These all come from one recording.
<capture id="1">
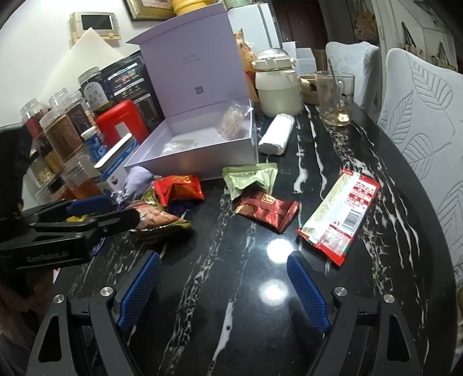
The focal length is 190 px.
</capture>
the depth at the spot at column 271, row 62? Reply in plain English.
The camera depth at the spot at column 271, row 62 is 12.0 inches.
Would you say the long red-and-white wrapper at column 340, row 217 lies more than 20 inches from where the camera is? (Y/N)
N.
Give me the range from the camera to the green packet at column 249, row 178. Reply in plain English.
Seen from the camera, the green packet at column 249, row 178 lies at a depth of 9.6 inches.
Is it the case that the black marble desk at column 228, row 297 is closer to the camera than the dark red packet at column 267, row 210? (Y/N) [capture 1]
Y.
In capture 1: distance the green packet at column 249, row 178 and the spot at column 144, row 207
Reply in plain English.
As the crow flies, the green packet at column 249, row 178 to the spot at column 144, row 207 is 5.4 inches.
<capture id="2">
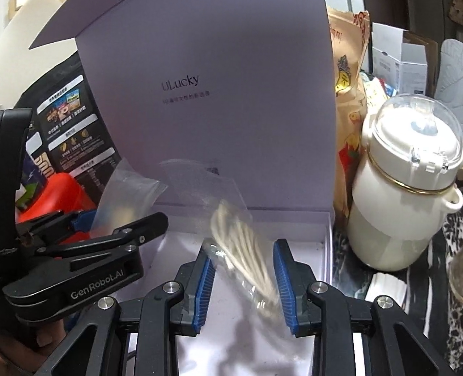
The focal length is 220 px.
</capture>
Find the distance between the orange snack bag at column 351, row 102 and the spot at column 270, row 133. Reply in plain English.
Straight-line distance, the orange snack bag at column 351, row 102 to the spot at column 270, row 133: 2.6 inches.
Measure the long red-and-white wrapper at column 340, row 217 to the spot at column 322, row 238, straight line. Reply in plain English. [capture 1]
The distance of the long red-and-white wrapper at column 340, row 217 from the spot at column 322, row 238 is about 1.3 inches.
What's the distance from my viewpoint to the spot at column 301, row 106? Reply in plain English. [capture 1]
The image puts the spot at column 301, row 106 at a depth of 15.0 inches.
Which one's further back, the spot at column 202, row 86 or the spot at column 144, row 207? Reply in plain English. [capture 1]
Checking the spot at column 202, row 86 against the spot at column 144, row 207, the farther from the camera turns out to be the spot at column 202, row 86.
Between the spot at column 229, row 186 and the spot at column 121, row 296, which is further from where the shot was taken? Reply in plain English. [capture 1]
Out of the spot at column 121, row 296 and the spot at column 229, row 186, the one further from the camera is the spot at column 229, row 186.
